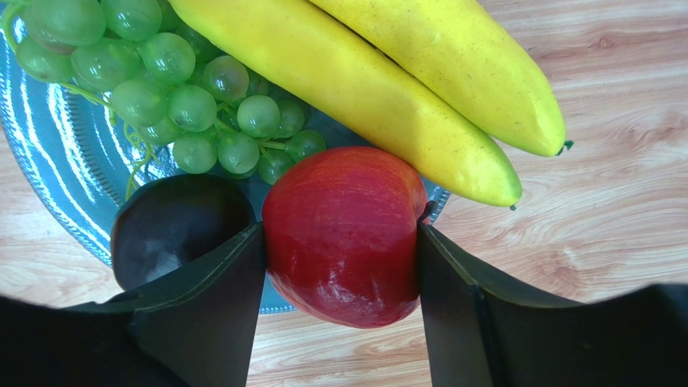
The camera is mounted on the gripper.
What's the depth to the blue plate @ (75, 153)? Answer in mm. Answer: 169 millimetres
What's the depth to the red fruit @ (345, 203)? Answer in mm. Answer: 122 millimetres
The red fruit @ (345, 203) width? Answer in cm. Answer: 5.7 centimetres
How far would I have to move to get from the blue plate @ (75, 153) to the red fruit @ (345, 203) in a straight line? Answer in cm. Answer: 14.2 centimetres
